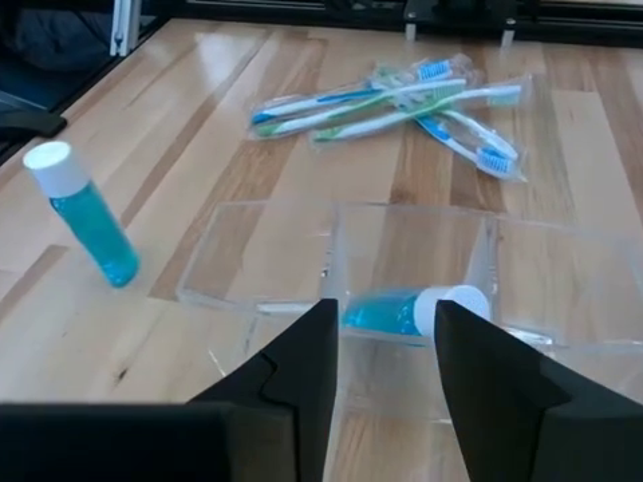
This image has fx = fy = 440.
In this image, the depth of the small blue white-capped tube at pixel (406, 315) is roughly 151 millimeters.
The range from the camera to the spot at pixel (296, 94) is 423 millimeters.
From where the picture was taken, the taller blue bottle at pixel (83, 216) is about 242 millimeters away.
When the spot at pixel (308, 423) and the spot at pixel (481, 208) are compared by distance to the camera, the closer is the spot at pixel (308, 423).
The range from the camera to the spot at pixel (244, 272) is 280 millimeters.
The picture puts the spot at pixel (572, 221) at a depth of 292 millimeters.
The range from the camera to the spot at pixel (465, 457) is 83 millimeters.
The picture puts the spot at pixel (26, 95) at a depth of 1113 millimeters.
